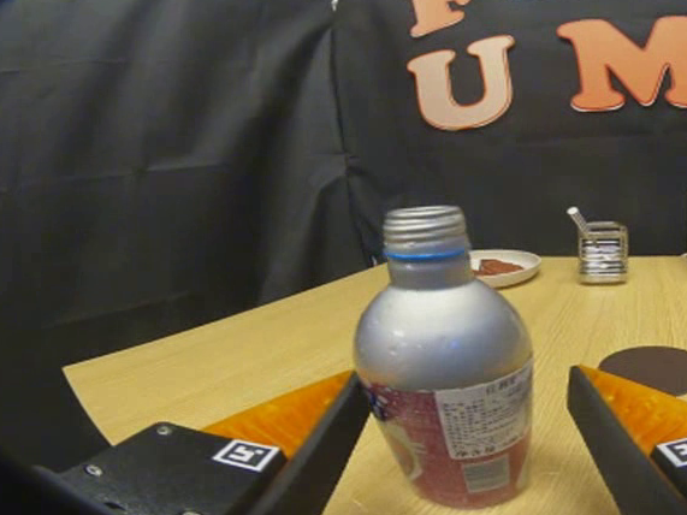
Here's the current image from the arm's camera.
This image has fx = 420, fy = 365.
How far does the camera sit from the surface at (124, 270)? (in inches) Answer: About 29.4 inches from the camera.
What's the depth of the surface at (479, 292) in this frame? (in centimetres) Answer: The surface at (479, 292) sits about 11.0 centimetres away.
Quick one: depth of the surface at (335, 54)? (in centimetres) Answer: Roughly 96.8 centimetres from the viewpoint.
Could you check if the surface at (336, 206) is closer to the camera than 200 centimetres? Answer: Yes
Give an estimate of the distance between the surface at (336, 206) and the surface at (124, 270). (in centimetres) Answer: They're about 56.6 centimetres apart.
